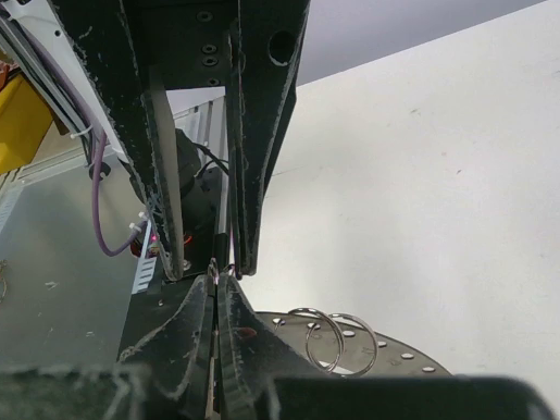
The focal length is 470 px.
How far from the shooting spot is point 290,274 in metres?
0.52

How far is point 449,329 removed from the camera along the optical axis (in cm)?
42.2

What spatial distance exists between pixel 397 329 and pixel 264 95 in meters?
0.35

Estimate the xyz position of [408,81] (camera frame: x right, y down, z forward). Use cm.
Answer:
(17.7, -18.1, 69.5)

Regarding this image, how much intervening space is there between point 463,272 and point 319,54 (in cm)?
49.7

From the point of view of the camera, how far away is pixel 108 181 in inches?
31.33

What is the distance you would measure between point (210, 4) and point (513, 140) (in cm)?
50.1

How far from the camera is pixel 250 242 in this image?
0.16 metres

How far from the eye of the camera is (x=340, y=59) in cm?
82.6

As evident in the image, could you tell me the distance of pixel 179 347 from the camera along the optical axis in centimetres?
8.4

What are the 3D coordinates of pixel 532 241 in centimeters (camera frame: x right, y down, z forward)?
(22.7, 2.9, 45.7)

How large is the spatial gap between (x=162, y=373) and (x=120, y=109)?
9.1cm

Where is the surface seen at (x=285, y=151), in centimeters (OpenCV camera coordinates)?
(0.5, -8.3, 68.0)

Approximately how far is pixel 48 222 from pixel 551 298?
2.372 ft

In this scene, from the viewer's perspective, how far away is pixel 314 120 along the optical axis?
2.322 ft

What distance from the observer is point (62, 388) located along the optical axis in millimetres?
30

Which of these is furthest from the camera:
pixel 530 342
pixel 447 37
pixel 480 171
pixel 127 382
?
pixel 447 37

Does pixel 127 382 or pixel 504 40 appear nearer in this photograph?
pixel 127 382

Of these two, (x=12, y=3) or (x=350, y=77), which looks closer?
(x=12, y=3)

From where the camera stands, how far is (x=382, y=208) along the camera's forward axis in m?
0.54

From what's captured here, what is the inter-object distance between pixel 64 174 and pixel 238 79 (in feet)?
2.76

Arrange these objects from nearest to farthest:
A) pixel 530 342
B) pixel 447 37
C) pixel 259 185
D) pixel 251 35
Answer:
pixel 251 35, pixel 259 185, pixel 530 342, pixel 447 37

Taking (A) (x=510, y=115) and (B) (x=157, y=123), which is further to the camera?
(A) (x=510, y=115)
